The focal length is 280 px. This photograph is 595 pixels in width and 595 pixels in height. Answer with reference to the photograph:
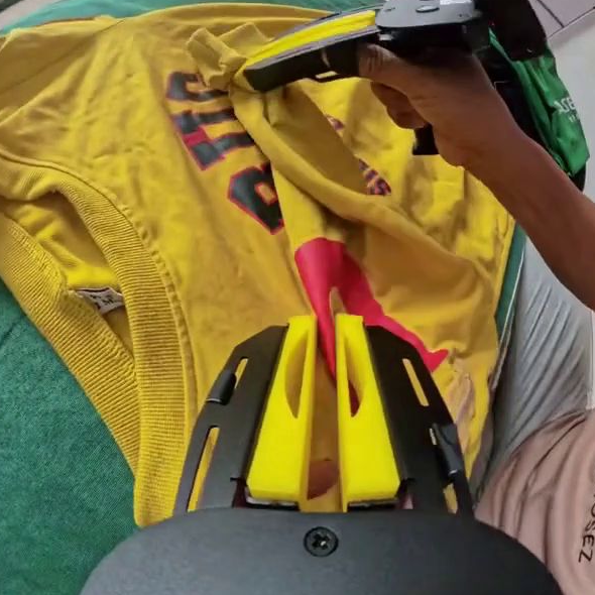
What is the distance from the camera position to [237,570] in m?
0.037

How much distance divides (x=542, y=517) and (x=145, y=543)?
404 millimetres

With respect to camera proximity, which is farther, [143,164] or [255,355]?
[143,164]

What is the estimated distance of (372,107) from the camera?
29.1cm

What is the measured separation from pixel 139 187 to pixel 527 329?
51.3cm

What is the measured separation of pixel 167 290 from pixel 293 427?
10.1 centimetres

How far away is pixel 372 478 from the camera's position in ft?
0.196

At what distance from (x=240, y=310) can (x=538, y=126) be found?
663mm

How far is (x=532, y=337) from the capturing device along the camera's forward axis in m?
0.346

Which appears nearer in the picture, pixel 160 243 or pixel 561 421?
pixel 160 243

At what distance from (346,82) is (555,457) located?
21.15 inches

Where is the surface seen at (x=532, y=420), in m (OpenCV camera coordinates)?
(0.372, 0.189, 0.324)

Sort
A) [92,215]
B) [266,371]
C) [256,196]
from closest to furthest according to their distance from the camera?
[266,371], [92,215], [256,196]

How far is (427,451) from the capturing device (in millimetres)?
64

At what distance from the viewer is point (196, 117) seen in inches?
7.31

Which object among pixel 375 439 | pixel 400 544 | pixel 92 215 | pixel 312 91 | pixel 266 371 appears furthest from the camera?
pixel 312 91

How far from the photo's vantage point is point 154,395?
128 mm

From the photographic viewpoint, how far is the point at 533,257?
1.174ft

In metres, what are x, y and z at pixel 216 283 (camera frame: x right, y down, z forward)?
(-0.045, -0.008, 0.154)

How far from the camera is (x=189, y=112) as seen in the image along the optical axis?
18.4 centimetres

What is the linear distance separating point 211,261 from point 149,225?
43 mm

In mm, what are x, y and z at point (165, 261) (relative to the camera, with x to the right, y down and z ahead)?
(-70, -20, 144)
